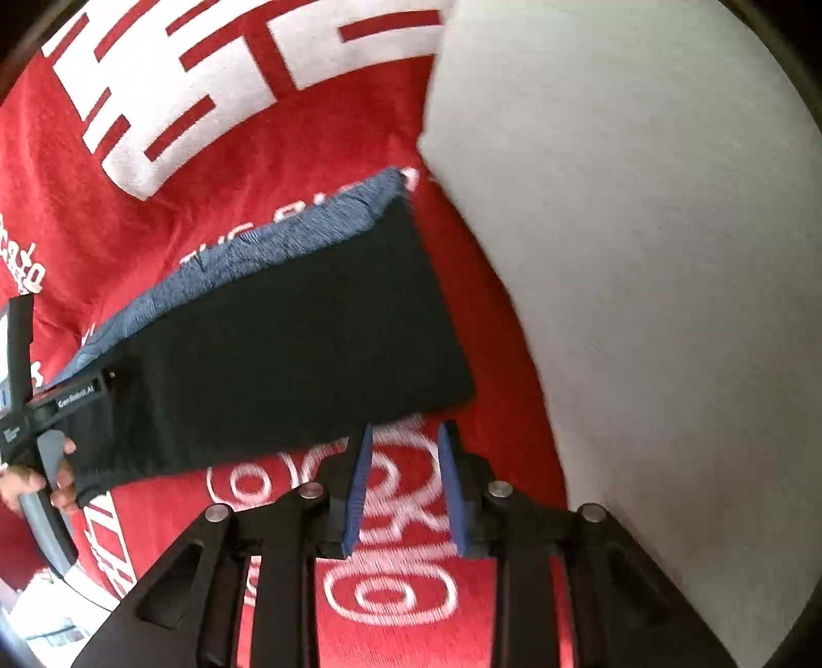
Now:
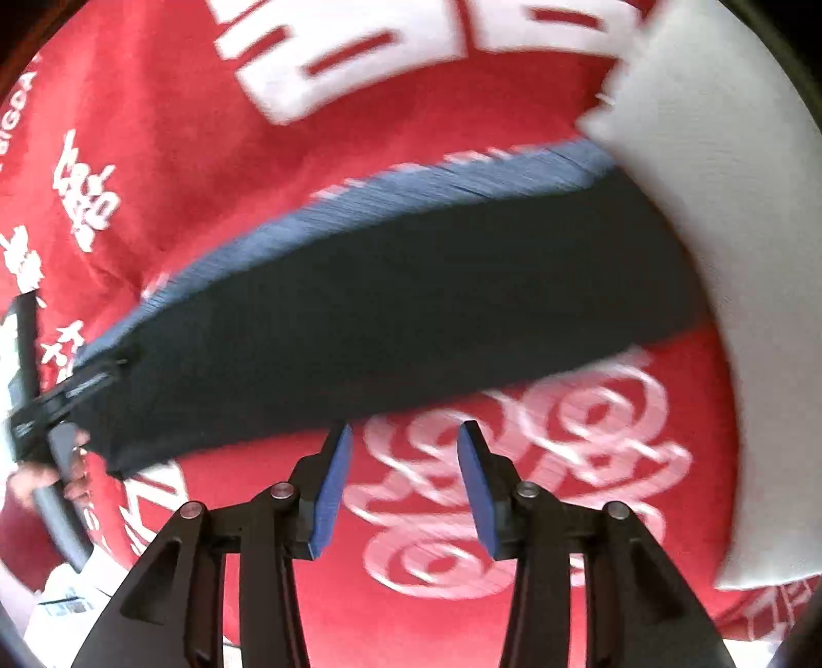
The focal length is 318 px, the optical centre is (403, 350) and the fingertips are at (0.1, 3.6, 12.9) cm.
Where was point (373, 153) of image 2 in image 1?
[220, 215]
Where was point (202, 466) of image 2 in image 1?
[128, 498]
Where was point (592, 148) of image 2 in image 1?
[387, 182]
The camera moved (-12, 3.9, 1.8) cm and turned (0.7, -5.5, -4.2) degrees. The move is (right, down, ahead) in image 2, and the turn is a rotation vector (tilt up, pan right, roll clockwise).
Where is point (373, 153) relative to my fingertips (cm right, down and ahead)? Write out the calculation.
Same point in image 1: (220, 215)
Lens distortion: too large to triangulate
Estimated depth ≈ 25.4 cm
Right of the camera ≈ -2.9 cm
Down from the camera ≈ -18.3 cm
From the fingertips = (right, down, depth) − fingertips = (-2.9, -18.3, 25.4) − (0.1, 3.6, 12.9) = (-3.0, -21.9, 12.5) cm
Would the fingertips close on that exact spot? no
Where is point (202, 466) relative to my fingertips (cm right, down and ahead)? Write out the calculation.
Same point in image 1: (128, 498)
Lens distortion: too large to triangulate
Estimated depth ≈ 21.9 cm
Right of the camera ≈ -17.3 cm
Down from the camera ≈ 10.0 cm
From the fingertips = (right, down, depth) − fingertips = (-17.3, 10.0, 21.9) − (0.1, 3.6, 12.9) = (-17.4, 6.4, 9.0) cm
Would the fingertips close on that exact spot? no
